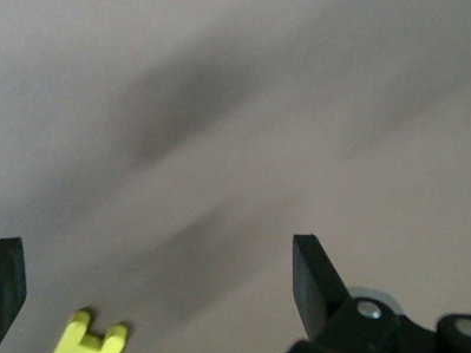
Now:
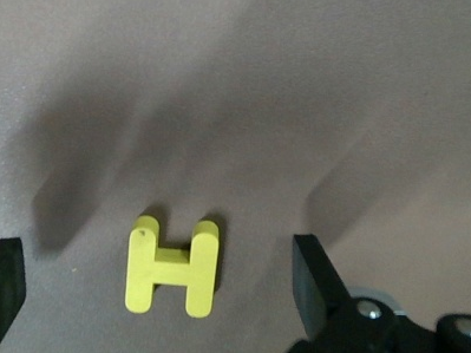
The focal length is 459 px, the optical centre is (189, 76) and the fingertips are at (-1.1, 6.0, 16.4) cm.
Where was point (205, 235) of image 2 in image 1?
[116, 338]
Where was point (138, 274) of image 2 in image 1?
[64, 350]
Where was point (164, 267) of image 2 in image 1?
[83, 350]
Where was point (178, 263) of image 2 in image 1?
[93, 350]
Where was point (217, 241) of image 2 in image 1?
[123, 342]
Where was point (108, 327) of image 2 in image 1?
out of view
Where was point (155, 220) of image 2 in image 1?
[88, 315]
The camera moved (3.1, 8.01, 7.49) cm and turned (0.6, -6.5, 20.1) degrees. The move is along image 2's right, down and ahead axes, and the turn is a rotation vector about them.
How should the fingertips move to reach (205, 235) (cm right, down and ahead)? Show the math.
Match in image 1: (116, 338)
Lens distortion: small
Corrected for the turn = (116, 338) rotated by (-0.6, 6.5, -20.1) degrees = (263, 344)
Parallax in y = 344 - 235 = 109 px
Pixels from centre = 344 - 76 = 268 px
Depth = (focal length · move down - pixels from centre · move ahead) / parallax = (459 · 8.01 - 268 · 7.49) / 109 = (3676.59 - 2007.32) / 109 = 1669.27 / 109 = 15.3 cm
Right of the camera = (x - centre x) · depth / focal length = (205 - 189) · 15.3 / 459 = 0.5 cm
Down from the camera = (y - centre y) · depth / focal length = (235 - 76) · 15.3 / 459 = 5.3 cm
From the fingertips = (right, down, depth) - fingertips = (0.5, 5.3, 15.3) - (-1.1, 6.0, 16.4) = (1.6, -0.7, -1.1) cm
Is that point where the fingertips would close? yes
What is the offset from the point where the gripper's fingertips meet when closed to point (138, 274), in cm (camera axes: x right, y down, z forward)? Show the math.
Match in image 1: (64, 350)
Lens distortion: small
Corrected for the turn = (64, 350) rotated by (-0.6, 6.5, -20.1) degrees = (218, 370)
Parallax in y = 370 - 274 = 96 px
Pixels from centre = 370 - 76 = 294 px
Depth = (focal length · move down - pixels from centre · move ahead) / parallax = (459 · 8.01 - 294 · 7.49) / 96 = (3676.59 - 2202.06) / 96 = 1474.53 / 96 = 15.4 cm
Right of the camera = (x - centre x) · depth / focal length = (138 - 189) · 15.4 / 459 = -1.7 cm
Down from the camera = (y - centre y) · depth / focal length = (274 - 76) · 15.4 / 459 = 6.6 cm
From the fingertips = (right, down, depth) - fingertips = (-1.7, 6.6, 15.4) - (-1.1, 6.0, 16.4) = (-0.6, 0.6, -1.0) cm
Is that point where the fingertips would close? yes
